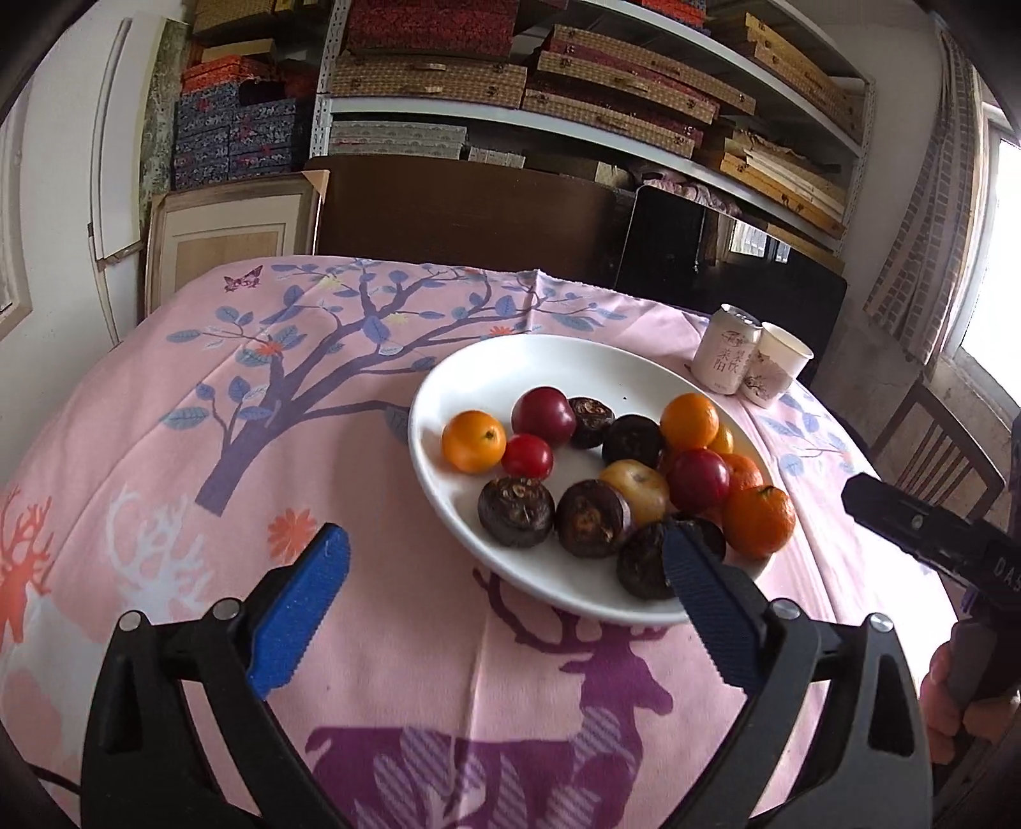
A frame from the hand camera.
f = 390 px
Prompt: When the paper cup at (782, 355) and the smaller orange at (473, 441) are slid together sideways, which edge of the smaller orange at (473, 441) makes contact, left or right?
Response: Right.

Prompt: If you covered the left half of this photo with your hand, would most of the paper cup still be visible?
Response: Yes.

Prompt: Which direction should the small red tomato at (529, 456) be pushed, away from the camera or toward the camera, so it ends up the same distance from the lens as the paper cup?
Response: Away from the camera.

